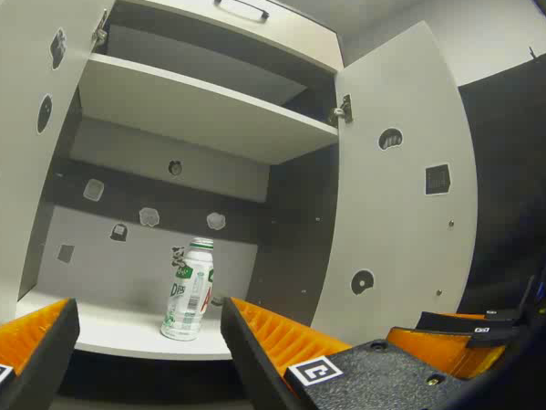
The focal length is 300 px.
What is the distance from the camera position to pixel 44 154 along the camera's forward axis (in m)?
0.233

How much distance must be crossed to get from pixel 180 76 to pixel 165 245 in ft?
1.369

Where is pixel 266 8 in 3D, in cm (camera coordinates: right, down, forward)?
(3.2, -46.1, 50.0)

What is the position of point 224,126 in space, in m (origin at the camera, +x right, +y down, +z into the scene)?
(-0.091, -0.175, 0.551)

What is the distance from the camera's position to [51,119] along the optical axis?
224mm

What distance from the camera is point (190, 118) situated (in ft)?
1.707

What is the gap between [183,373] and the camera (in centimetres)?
61.3

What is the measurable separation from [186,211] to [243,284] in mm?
268

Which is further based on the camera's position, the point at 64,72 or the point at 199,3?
the point at 199,3

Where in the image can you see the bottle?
[190, 289]

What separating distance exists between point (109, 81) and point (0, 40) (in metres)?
0.346

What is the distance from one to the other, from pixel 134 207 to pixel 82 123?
25.0 cm

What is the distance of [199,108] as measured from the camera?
18.79 inches

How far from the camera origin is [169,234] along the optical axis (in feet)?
2.056

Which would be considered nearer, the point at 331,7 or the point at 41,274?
the point at 41,274

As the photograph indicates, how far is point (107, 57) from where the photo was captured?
13.00 inches

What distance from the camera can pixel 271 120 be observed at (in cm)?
51.3

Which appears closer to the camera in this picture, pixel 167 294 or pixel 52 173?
pixel 52 173
